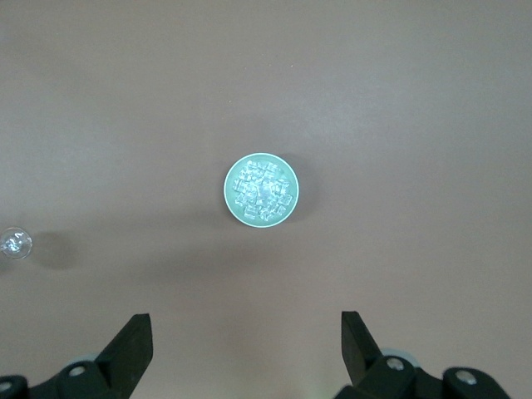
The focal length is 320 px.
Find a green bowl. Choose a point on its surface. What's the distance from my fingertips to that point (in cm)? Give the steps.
Where the fingertips would meet: pixel (246, 317), depth ≈ 16.4 cm
Green bowl: pixel (261, 186), depth ≈ 60.7 cm
Forward = object depth - fingertip depth = 60.7 - 16.4 = 44.3 cm
Right of the fingertips ≈ -0.1 cm
Down from the fingertips ≈ -8.6 cm
Total distance = √(forward² + right² + down²) = √(44.3² + (-0.1)² + (-8.6)²) = 45.1 cm
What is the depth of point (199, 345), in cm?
68.7
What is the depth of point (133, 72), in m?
0.612
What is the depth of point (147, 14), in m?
0.596
